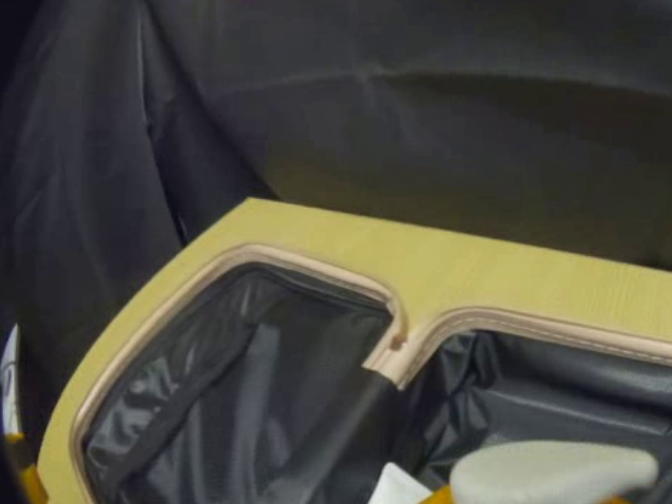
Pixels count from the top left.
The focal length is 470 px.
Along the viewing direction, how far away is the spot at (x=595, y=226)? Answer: Approximately 48.0 cm
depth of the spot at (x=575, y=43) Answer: Approximately 37.7 cm
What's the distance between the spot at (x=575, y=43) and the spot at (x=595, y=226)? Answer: Approximately 24.2 cm
